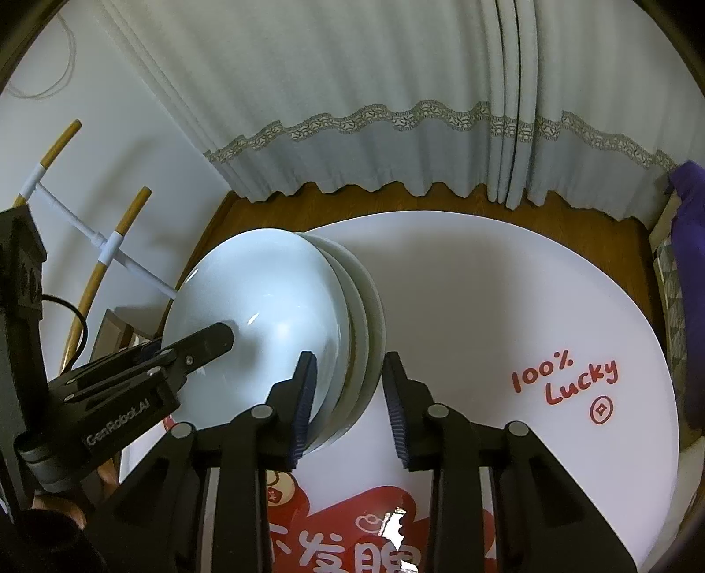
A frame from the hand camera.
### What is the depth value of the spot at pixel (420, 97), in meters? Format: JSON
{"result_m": 0.713}

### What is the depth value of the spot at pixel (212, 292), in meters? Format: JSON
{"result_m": 0.157}

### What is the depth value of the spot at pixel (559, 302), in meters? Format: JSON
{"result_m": 0.156}

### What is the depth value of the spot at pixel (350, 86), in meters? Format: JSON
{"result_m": 0.740}

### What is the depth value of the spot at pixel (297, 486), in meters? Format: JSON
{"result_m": 0.159}

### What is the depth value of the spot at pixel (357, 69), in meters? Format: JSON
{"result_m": 0.670}

